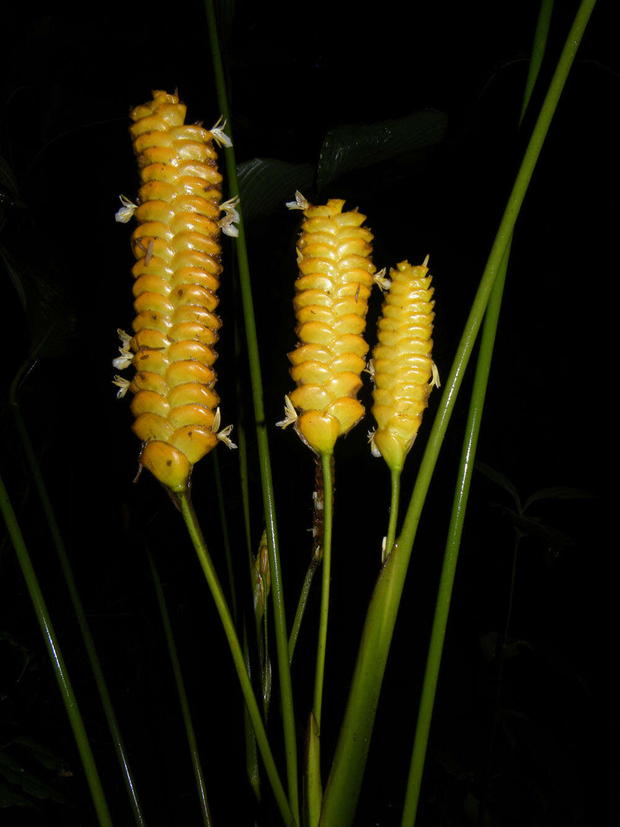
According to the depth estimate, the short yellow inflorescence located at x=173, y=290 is 34.0 centimetres from the camera.
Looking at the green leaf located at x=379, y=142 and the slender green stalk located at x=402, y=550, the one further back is the green leaf.
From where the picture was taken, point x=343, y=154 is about 41.6 centimetres away.
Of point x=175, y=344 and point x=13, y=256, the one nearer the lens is point x=175, y=344.
